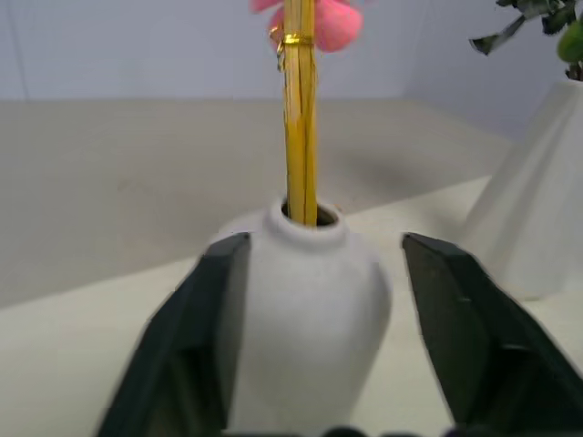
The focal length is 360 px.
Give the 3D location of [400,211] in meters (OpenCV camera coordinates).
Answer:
(0.106, -0.008, 0.353)

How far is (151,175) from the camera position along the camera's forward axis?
339 millimetres

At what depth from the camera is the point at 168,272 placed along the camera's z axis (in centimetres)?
22.5

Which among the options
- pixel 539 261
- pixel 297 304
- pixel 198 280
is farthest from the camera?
pixel 539 261

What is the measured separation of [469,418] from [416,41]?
37.20 inches

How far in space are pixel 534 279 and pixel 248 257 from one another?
0.228 metres

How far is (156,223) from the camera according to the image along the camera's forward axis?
271 millimetres

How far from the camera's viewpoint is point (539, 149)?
0.216 metres

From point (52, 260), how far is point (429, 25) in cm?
93.8

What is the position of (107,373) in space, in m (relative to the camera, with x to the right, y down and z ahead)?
(-0.083, 0.070, 0.160)

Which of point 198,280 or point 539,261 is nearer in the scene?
point 198,280

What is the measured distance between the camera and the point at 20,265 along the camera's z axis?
0.210 m

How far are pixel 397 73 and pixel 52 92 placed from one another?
0.719 meters

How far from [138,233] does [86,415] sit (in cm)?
13.5

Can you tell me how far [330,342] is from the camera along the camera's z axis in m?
0.099

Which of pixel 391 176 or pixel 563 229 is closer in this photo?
pixel 563 229

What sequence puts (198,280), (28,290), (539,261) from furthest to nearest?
(539,261) → (28,290) → (198,280)

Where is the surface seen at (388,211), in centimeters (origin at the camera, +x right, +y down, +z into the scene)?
(9.4, -0.8, 34.9)

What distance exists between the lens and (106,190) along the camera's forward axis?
0.300 meters

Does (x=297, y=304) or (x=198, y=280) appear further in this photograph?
(x=297, y=304)

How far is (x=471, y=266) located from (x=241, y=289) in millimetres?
55

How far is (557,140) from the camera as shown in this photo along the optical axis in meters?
0.209

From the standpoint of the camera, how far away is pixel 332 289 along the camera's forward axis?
101 mm
